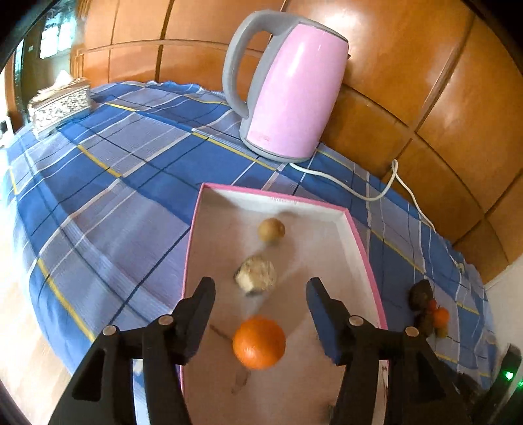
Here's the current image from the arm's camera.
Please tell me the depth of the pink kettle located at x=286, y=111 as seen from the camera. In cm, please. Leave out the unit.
25.6
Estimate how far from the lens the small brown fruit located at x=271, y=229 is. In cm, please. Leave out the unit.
20.1
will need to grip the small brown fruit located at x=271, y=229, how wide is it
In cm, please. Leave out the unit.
2.9
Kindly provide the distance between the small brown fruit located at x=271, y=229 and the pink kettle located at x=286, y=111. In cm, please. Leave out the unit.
18.2
